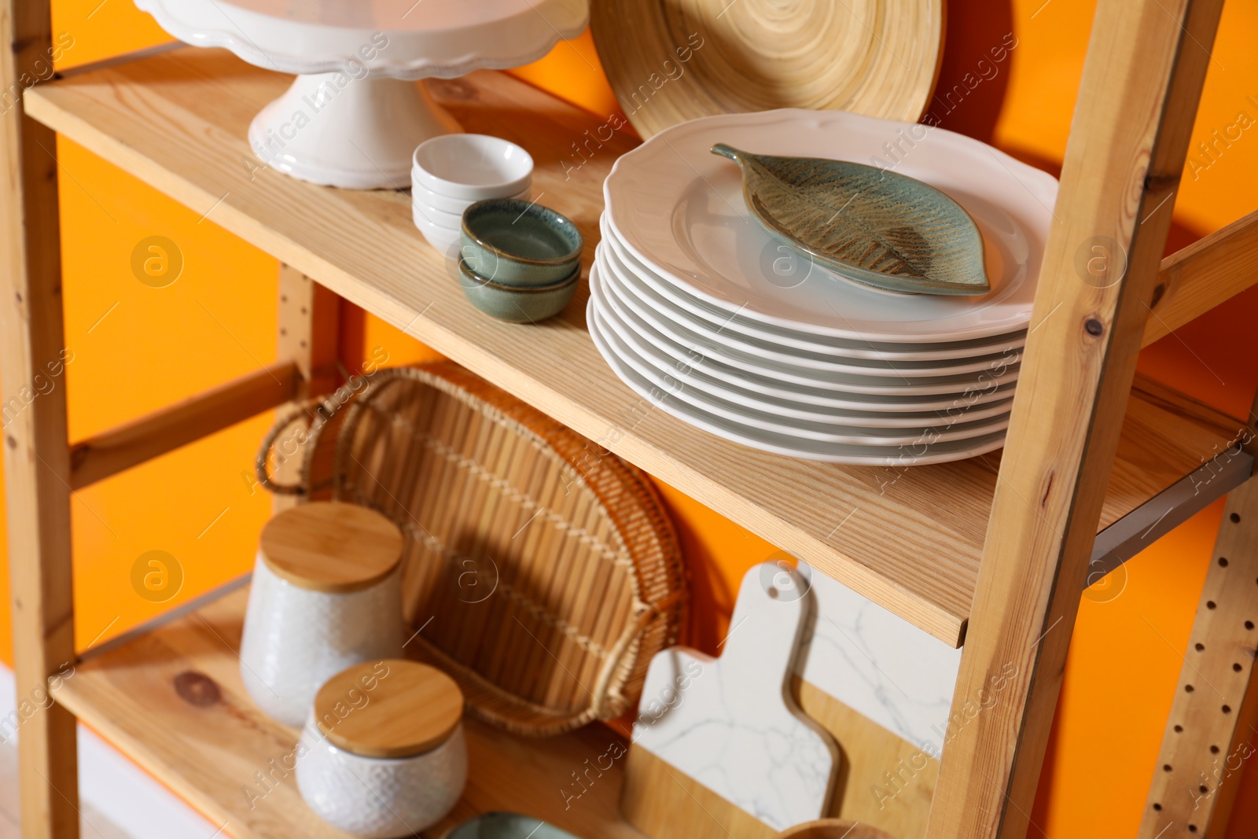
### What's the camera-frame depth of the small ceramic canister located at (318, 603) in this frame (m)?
1.417 m

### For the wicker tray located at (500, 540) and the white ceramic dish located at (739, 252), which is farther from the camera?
The wicker tray

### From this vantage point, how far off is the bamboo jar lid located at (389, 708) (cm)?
136.3 cm

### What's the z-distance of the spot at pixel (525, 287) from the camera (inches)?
41.5 in

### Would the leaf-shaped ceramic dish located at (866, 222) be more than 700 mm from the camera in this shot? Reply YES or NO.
YES

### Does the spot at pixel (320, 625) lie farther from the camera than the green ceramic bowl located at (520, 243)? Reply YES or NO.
YES

